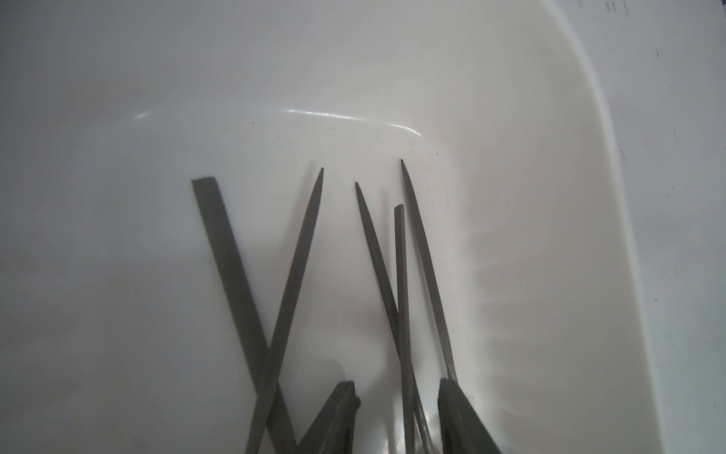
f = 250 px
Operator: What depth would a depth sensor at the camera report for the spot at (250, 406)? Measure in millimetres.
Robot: about 94 mm
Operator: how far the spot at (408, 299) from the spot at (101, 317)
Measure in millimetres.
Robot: about 110 mm
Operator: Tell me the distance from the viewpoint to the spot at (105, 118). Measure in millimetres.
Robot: about 86 mm
